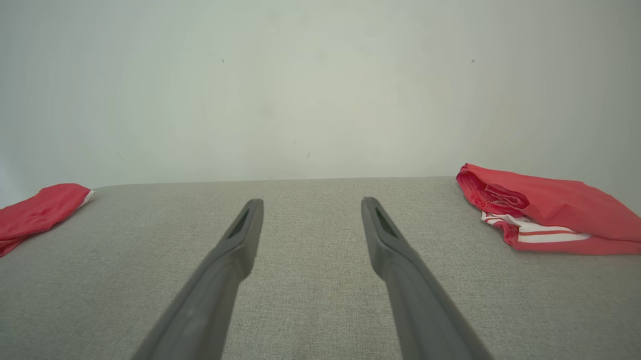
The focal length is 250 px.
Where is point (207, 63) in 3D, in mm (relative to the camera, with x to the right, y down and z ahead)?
(-278, -330, 594)

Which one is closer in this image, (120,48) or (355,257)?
(355,257)

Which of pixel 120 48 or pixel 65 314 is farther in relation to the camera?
pixel 120 48

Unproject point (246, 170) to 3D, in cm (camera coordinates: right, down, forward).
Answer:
(-21.2, -8.1, 70.3)

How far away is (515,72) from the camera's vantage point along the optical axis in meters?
0.512

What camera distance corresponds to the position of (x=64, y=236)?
0.363 metres

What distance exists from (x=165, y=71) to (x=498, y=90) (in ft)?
2.626

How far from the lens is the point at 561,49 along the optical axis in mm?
479

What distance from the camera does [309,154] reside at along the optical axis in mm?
658

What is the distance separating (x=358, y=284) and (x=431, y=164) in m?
0.487

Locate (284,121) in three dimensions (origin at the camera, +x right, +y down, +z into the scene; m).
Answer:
(-0.092, -0.198, 0.628)

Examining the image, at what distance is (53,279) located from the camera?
0.281 meters

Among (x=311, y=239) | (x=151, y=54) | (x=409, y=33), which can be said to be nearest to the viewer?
(x=311, y=239)

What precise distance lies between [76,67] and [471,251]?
100.9 centimetres

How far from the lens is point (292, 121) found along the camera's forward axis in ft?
2.053

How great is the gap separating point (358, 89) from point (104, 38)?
2.164ft

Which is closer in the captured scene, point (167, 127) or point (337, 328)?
point (337, 328)

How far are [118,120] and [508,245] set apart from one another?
94.2 cm

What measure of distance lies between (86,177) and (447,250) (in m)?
1.073

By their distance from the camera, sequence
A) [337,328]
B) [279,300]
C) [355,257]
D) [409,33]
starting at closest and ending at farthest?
[337,328] → [279,300] → [355,257] → [409,33]

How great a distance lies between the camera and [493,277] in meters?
0.239

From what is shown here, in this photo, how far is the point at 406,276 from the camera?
0.073m

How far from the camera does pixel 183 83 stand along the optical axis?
2.040 ft
